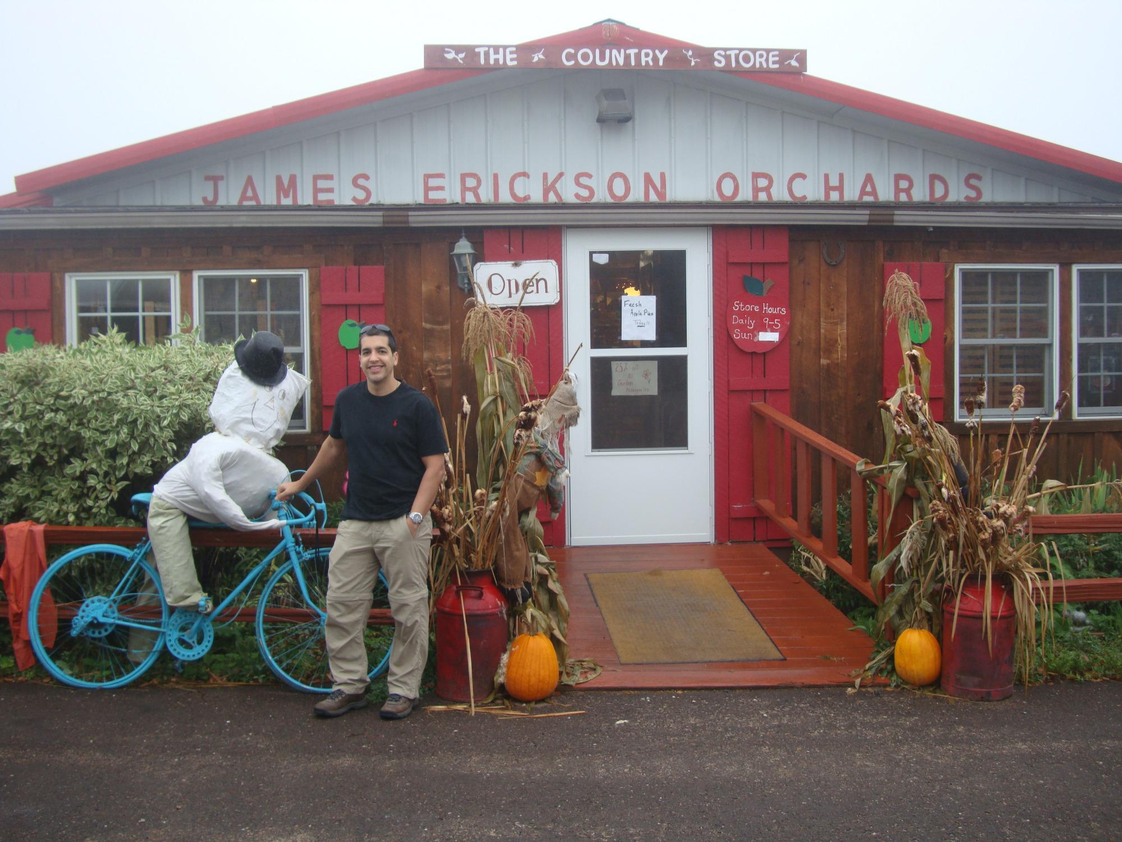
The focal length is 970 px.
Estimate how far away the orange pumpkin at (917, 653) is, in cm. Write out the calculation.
Endpoints: (917, 628), (917, 686)
Physical size ≈ 28.0 cm
Size in the image = 686 - 628 = 58 px
Distance from the camera = focal length · physical size / size in the image = 970 · 28.0 / 58 = 468.3 cm
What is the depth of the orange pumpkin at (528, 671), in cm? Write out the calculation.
Endpoints: (531, 634), (531, 701)
Physical size ≈ 31.5 cm
Size in the image = 701 - 634 = 67 px
Distance from the camera = focal length · physical size / size in the image = 970 · 31.5 / 67 = 456.0 cm
